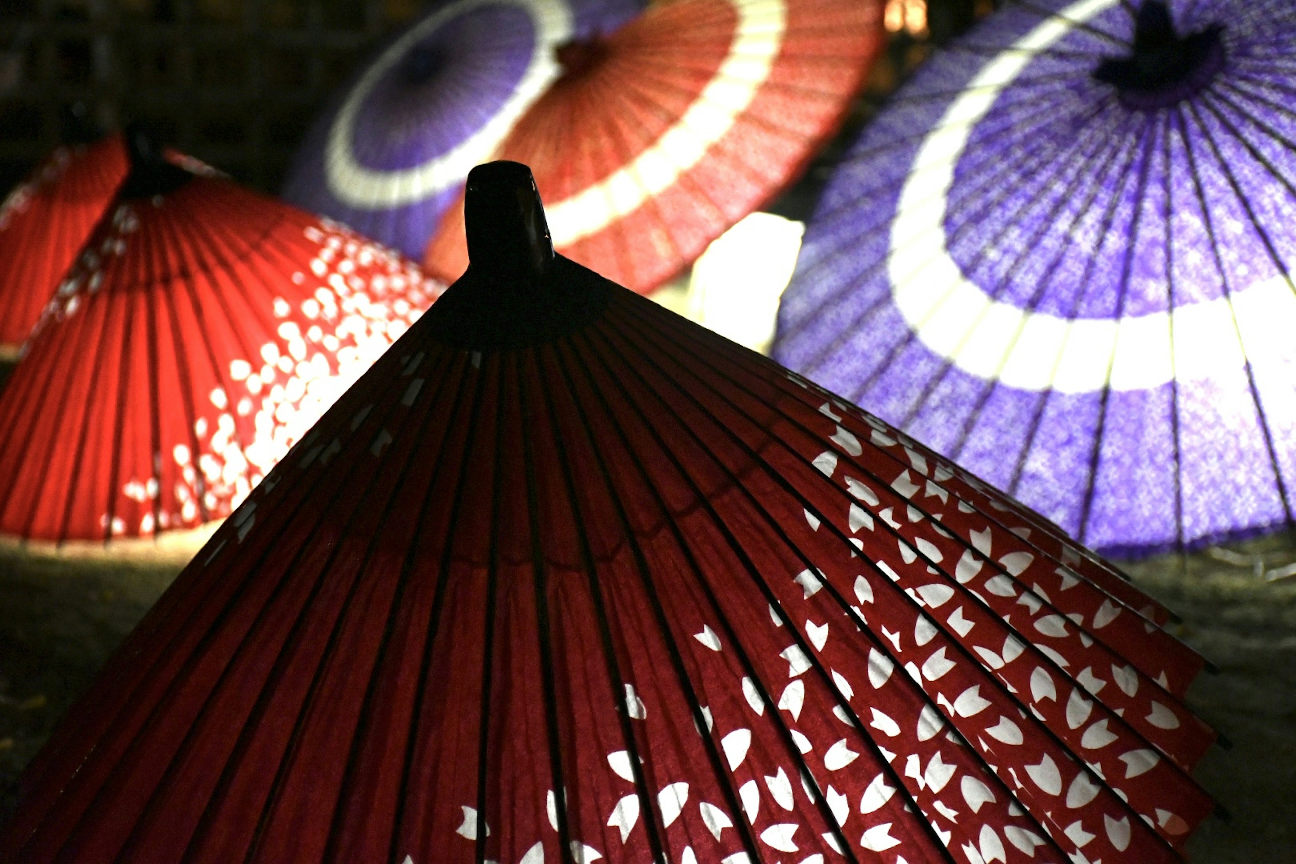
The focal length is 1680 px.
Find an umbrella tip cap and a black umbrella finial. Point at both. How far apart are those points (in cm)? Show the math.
Umbrella tip cap: at (506, 220), depth ≈ 87.8 cm
Black umbrella finial: at (513, 271), depth ≈ 89.3 cm
Gap in the image plane ≈ 2.5 cm
Depth gap = 89.3 - 87.8 = 1.5 cm
Total distance = √(gap in the image plane² + depth gap²) = √(2.5² + 1.5²) = 2.9 cm
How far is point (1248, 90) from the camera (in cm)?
133.1
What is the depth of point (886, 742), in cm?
86.1
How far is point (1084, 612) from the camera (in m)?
0.972
